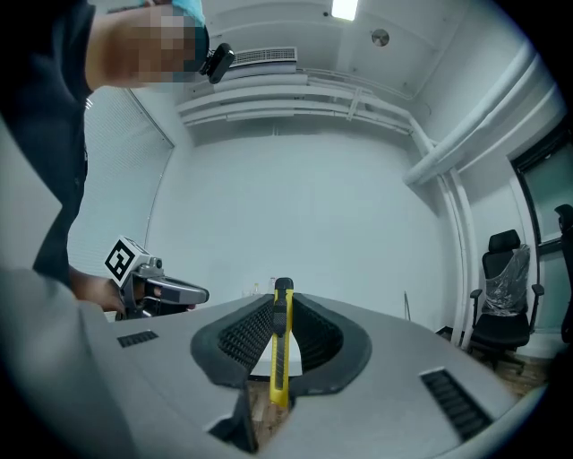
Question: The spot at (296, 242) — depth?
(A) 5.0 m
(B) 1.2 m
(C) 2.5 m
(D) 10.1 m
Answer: B

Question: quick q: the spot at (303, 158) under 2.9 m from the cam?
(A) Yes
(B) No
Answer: A

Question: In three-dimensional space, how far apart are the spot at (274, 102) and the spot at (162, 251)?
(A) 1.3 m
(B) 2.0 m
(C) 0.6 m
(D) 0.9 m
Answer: B

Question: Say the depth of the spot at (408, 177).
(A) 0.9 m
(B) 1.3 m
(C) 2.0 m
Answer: B

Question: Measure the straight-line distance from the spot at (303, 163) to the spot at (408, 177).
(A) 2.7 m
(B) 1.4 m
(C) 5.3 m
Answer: B

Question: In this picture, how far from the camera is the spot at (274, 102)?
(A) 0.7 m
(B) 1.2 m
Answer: B

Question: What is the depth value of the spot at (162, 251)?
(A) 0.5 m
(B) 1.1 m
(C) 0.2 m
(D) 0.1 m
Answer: B

